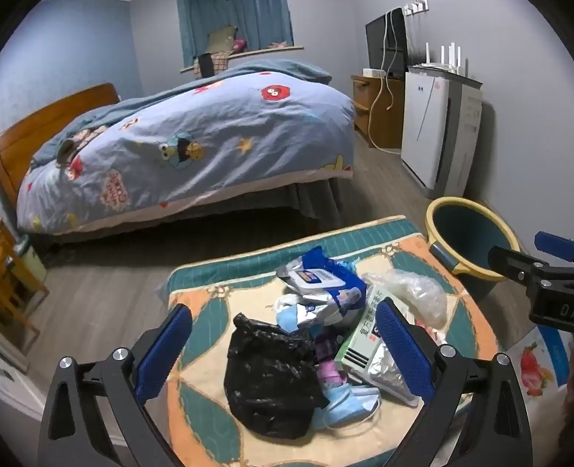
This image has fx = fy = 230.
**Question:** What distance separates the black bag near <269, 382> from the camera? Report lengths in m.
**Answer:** 0.202 m.

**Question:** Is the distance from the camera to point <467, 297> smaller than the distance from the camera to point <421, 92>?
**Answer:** Yes.

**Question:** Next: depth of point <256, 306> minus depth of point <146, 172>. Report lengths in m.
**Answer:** -0.264 m.

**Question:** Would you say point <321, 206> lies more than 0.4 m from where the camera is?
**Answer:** Yes.

